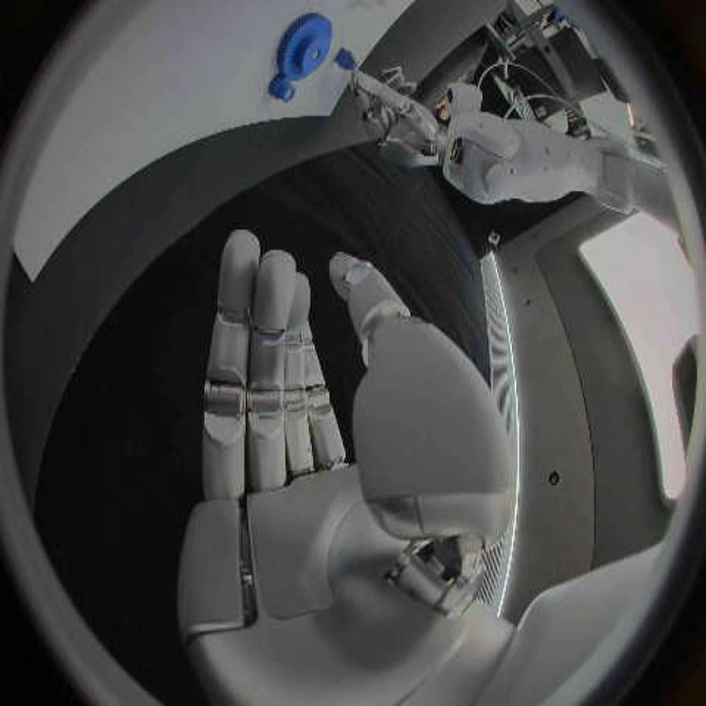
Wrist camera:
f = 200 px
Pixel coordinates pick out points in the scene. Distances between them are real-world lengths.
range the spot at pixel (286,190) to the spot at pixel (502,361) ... 79.8 inches
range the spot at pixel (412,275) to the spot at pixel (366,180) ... 21.9 inches
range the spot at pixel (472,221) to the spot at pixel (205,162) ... 118.4 inches
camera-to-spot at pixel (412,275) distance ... 43.7 inches
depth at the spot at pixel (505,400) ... 54.5 inches
